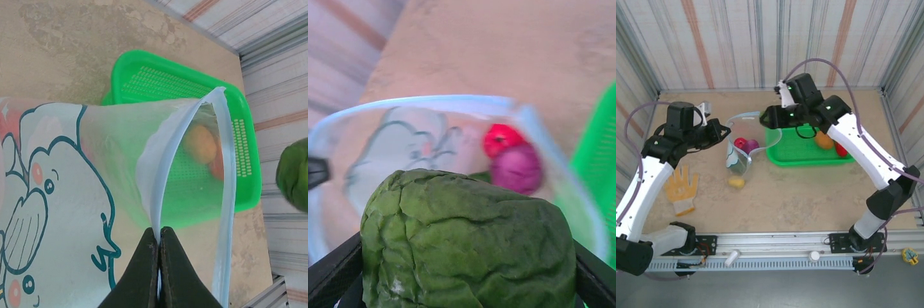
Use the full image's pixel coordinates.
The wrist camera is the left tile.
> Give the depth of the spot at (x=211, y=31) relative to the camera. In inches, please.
29.2
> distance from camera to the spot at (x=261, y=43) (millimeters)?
807
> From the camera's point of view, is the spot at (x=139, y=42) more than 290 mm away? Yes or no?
Yes.
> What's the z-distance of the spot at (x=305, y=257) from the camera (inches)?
28.3
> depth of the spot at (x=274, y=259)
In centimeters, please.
77.8
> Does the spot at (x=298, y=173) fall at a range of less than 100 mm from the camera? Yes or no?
No.
